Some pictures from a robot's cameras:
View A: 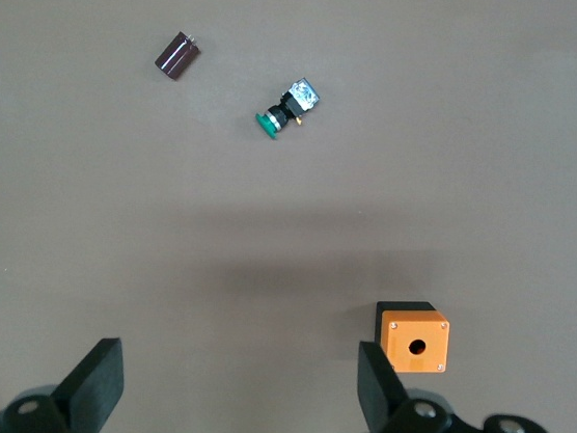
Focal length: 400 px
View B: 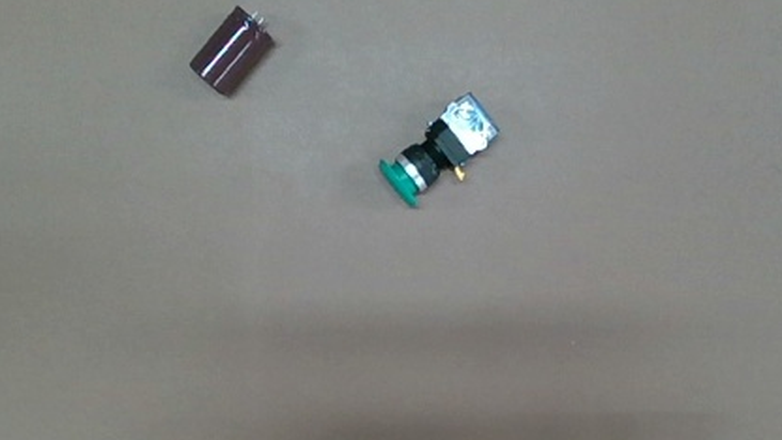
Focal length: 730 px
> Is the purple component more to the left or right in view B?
left
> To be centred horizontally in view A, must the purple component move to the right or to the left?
right
